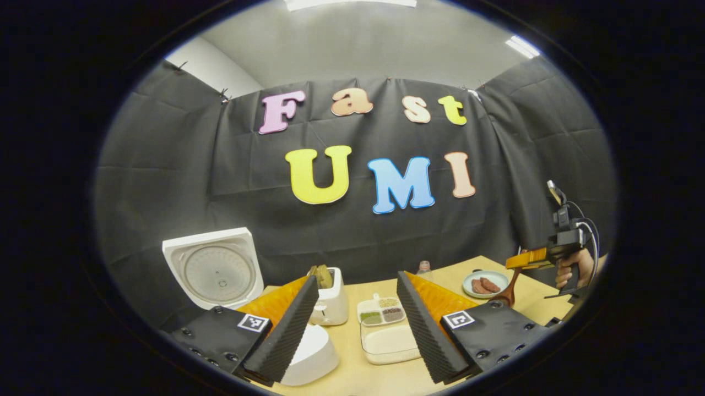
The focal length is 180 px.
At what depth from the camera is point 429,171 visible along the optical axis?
0.916m

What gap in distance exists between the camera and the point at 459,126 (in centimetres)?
91.2

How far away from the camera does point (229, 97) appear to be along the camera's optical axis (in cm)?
85.7

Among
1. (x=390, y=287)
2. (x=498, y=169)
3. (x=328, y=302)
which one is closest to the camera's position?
(x=328, y=302)

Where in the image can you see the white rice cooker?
[311, 355]

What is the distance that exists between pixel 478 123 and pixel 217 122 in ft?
5.837

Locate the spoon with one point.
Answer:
[508,291]

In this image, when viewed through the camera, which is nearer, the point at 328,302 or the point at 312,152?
the point at 328,302

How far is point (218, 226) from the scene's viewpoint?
0.800 m

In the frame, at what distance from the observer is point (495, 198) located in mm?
884

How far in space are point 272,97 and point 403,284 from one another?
1.268 metres

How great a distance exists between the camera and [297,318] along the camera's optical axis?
83mm

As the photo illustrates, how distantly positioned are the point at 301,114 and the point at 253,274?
3.148ft

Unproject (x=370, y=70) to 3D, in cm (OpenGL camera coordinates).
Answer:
(22.0, 190.5, -162.4)

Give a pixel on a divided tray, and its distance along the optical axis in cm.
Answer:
[392, 313], 50.1 cm

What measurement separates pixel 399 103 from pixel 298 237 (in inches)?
42.08

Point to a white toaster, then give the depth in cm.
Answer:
(332, 302), 46.1 cm

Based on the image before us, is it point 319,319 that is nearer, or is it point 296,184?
point 319,319

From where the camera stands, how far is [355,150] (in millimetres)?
909

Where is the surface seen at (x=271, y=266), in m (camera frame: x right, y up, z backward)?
(-0.456, -0.411, -0.842)

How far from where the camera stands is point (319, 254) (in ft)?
2.889
